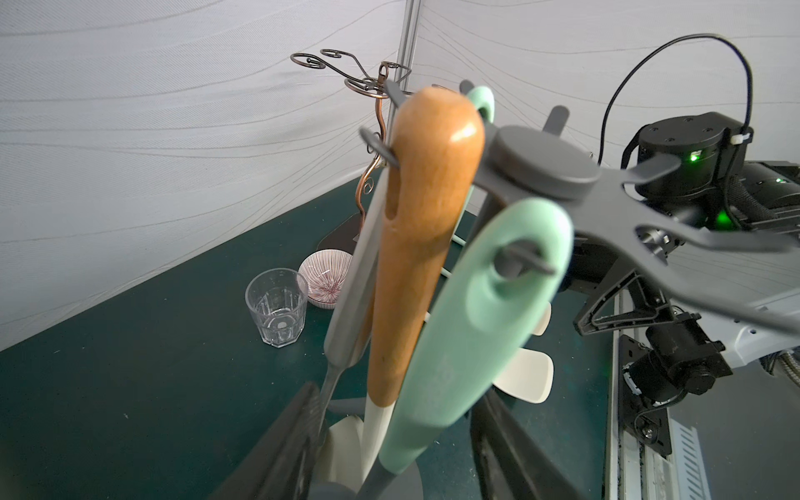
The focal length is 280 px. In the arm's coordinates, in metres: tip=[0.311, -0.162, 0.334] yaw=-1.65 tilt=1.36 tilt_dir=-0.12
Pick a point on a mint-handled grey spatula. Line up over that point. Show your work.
Mint-handled grey spatula: pixel (476, 311)
Going straight down, the gripper lands at: (395, 399)
Error right in the image ≈ 0.006 m
Error up in the image ≈ -0.009 m, ignoring height (the point only appears above the landing spot because of the viewpoint)
Image right, in the arm's axes = (cos(yaw), sin(yaw)) = (cos(-1.65), sin(-1.65)) = (-0.079, -0.997)
Image up, in the arm's axes = (-sin(yaw), cos(yaw)) = (0.997, -0.079)
Move = error right × image right + error up × image up = 0.006 × (-0.079, -0.997) + (-0.009) × (0.997, -0.079) = (-0.009, -0.005) m
Target = tip + move = (0.311, -0.162) + (-0.009, -0.005) = (0.302, -0.167) m
Length of the move = √((-0.009)² + (-0.005)²) = 0.010 m
Already lined up (within 0.02 m)? 0.010 < 0.02, so yes
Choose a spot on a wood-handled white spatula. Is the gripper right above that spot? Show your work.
Wood-handled white spatula: pixel (425, 242)
Going straight down, the gripper lands at: (395, 399)
Error right in the image ≈ -0.003 m
Error up in the image ≈ 0.009 m
Image right, in the arm's axes = (cos(yaw), sin(yaw)) = (cos(-1.65), sin(-1.65)) = (-0.079, -0.997)
Image up, in the arm's axes = (-sin(yaw), cos(yaw)) = (0.997, -0.079)
Move = error right × image right + error up × image up = -0.003 × (-0.079, -0.997) + 0.009 × (0.997, -0.079) = (0.009, 0.002) m
Target = tip + move = (0.311, -0.162) + (0.009, 0.002) = (0.320, -0.160) m
Length of the move = √(0.009² + 0.002²) = 0.009 m
Lined up (within 0.02 m)? 0.009 < 0.02, so yes
